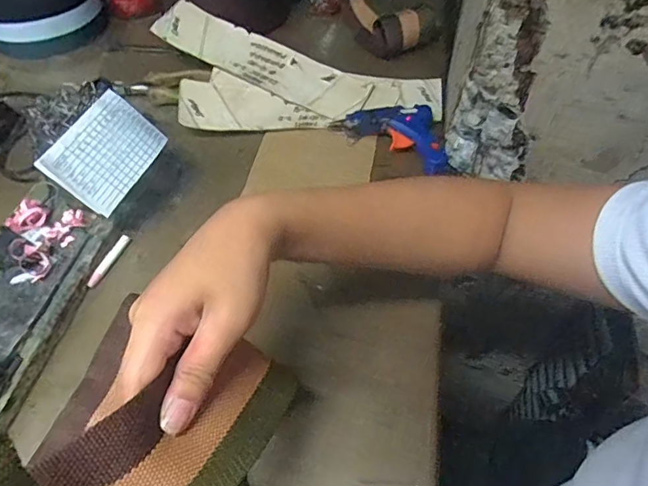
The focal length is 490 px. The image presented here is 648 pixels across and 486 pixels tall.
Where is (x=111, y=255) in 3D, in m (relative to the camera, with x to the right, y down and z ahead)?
(-0.204, 0.012, 0.474)

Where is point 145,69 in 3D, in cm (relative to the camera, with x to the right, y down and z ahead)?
(-25.9, -25.1, 71.6)

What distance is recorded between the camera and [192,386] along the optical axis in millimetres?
240

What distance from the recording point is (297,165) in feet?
1.849

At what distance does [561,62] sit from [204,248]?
12.58 inches

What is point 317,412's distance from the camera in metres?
0.386

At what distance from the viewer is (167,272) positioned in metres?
0.245

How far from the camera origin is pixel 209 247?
25.2 centimetres

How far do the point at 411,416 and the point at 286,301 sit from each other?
144 millimetres

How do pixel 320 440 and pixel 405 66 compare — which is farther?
pixel 405 66

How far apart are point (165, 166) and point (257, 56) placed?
203 mm

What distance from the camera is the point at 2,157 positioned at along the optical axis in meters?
0.547

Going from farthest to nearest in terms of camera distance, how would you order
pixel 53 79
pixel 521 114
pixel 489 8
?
pixel 53 79 > pixel 521 114 > pixel 489 8

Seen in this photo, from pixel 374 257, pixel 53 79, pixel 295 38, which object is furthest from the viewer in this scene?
pixel 295 38

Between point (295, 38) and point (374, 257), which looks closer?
point (374, 257)

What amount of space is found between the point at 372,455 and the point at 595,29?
356 mm

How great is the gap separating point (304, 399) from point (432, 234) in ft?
0.541

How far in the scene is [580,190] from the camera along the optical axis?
12.97 inches

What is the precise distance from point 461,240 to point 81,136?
332mm

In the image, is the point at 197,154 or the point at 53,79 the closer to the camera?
the point at 197,154

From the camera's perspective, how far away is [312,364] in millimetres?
408

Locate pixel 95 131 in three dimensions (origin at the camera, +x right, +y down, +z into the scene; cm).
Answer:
(-20.3, -9.9, 43.9)

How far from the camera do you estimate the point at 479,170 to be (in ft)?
1.816
